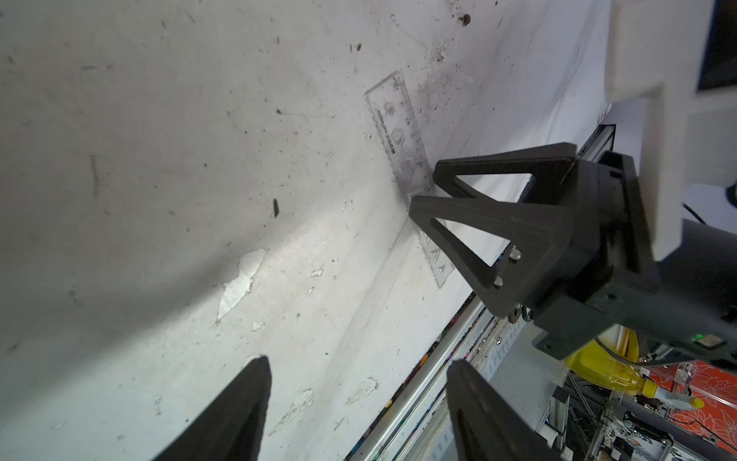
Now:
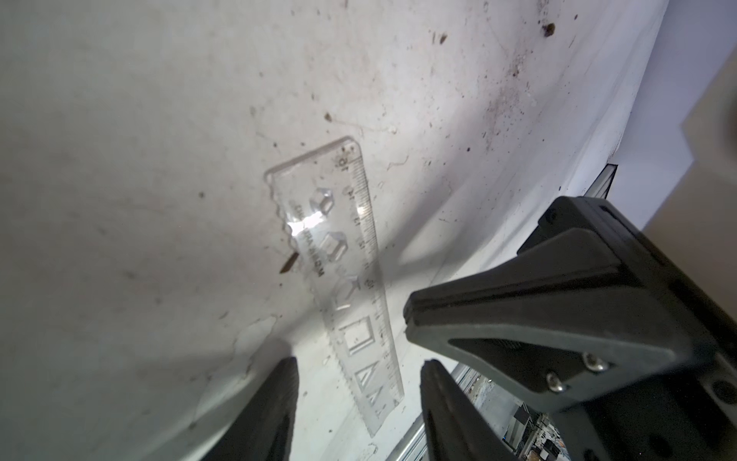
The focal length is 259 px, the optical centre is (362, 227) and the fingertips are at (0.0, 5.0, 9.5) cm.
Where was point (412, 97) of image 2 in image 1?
[342, 91]
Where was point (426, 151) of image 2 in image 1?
[365, 128]
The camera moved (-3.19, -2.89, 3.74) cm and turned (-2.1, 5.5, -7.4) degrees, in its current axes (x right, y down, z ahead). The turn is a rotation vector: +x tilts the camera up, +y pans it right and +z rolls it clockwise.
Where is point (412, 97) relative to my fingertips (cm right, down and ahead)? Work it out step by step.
Match in image 1: (342, 91)
Lens distortion: small
With the camera's turn undone = (342, 91) rotated by (2.1, -5.5, 7.4) degrees = (335, 74)
Shift in x = 335 - 412 = -77 px
Pixels from centre = 335 - 362 = -27 px
Depth = (focal length * move right - pixels from centre * move ahead) / shift = (259 * (-3.19) - (-27) * 3.74) / (-77) = (-826.21 - (-100.98)) / (-77) = -725.23 / (-77) = 9.4 cm
Right of the camera: about 1.8 cm
Down from the camera: about -4.4 cm
From the fingertips = (right, down, depth) - fingertips = (1.8, -4.4, 9.4) - (0.0, 5.0, 9.5) = (1.8, -9.4, -0.1) cm
Is that point where the fingertips would close? no
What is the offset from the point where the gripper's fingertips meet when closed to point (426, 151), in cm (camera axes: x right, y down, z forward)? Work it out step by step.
Match in image 1: (365, 128)
Lens distortion: small
With the camera's turn undone = (365, 128) rotated by (2.1, -5.5, 7.4) degrees = (354, 116)
Shift in x = 354 - 426 = -72 px
Pixels from centre = 354 - 362 = -8 px
Depth = (focal length * move right - pixels from centre * move ahead) / shift = (259 * (-3.19) - (-8) * 3.74) / (-72) = (-826.21 - (-29.92)) / (-72) = -796.29 / (-72) = 11.1 cm
Right of the camera: about 2.7 cm
Down from the camera: about -3.0 cm
From the fingertips = (right, down, depth) - fingertips = (2.7, -3.0, 11.1) - (0.0, 5.0, 9.5) = (2.7, -8.0, 1.6) cm
Is that point where the fingertips would close? no
